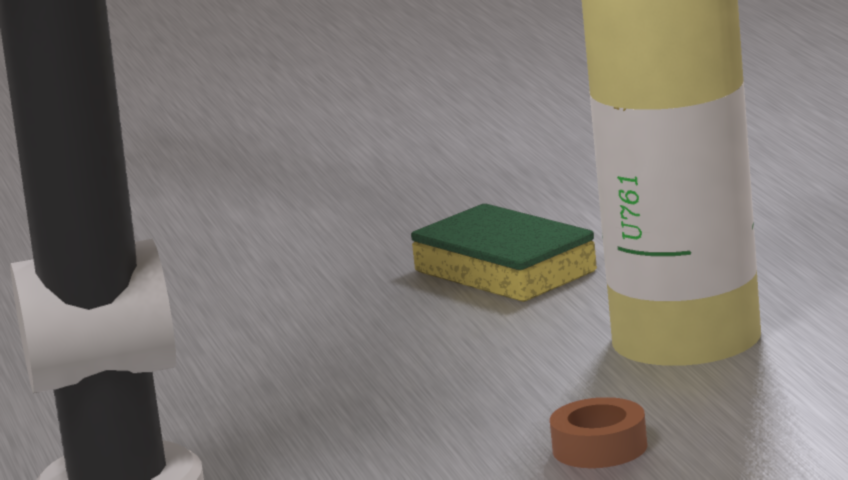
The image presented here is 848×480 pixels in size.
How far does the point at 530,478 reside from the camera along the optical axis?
155.1 cm

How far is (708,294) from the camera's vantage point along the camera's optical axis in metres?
1.663

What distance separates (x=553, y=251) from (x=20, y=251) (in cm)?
40.1

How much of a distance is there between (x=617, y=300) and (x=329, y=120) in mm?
560

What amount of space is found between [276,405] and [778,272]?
0.335m

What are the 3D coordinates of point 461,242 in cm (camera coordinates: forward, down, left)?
(183.2, 0.2, -2.4)

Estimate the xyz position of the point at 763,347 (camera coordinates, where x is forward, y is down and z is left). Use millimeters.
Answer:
(1689, 62, -197)

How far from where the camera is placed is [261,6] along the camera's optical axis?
2.543 m

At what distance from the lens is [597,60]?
163.9 cm

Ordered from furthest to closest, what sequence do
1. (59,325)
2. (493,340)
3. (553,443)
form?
1. (493,340)
2. (553,443)
3. (59,325)

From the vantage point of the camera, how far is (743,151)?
165.8 cm

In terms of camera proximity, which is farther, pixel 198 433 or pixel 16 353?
pixel 16 353

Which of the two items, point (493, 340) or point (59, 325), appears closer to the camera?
point (59, 325)

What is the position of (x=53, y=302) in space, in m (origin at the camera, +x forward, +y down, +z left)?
(1.467, 0.031, 0.187)

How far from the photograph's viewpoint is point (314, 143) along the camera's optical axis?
2.151 metres

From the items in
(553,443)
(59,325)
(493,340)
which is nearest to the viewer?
(59,325)

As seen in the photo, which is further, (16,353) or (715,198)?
(16,353)

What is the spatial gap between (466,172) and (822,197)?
26.6 centimetres

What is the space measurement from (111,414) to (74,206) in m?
0.122

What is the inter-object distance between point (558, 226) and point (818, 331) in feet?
0.689

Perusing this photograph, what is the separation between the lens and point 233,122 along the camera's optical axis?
222.3cm

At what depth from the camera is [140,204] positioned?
205.9 cm

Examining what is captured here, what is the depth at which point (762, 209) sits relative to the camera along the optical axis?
191.3 cm
